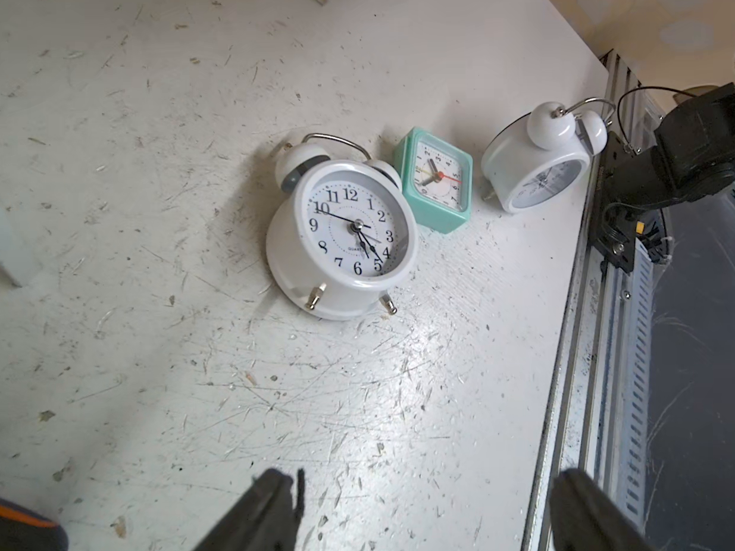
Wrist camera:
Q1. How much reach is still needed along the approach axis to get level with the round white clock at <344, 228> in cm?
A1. 15.7

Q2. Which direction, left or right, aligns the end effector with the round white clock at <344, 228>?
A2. left

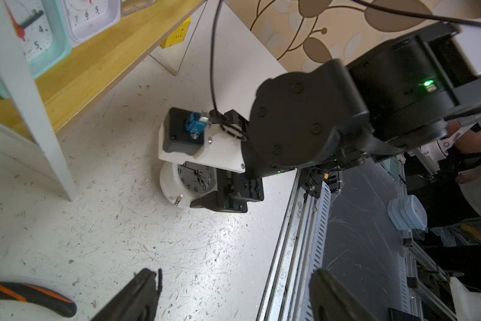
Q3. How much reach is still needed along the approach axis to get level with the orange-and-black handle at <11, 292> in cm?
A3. 6.1

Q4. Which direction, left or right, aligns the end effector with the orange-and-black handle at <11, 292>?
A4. left

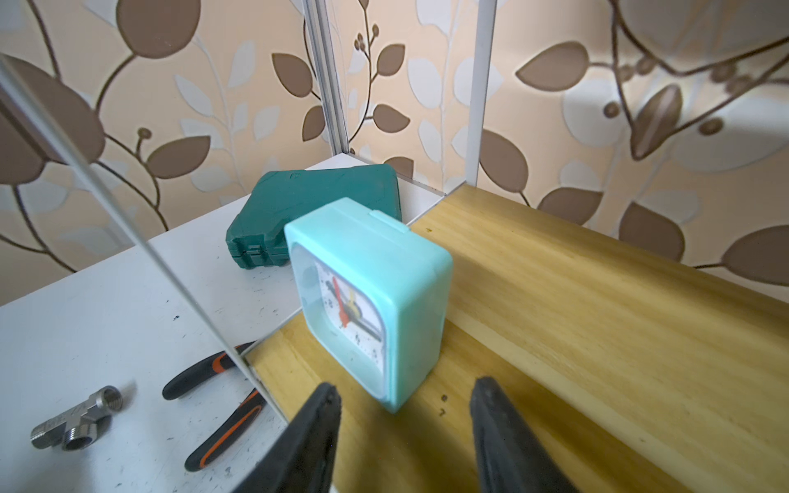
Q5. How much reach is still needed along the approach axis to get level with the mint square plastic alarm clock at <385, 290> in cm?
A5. 0.7

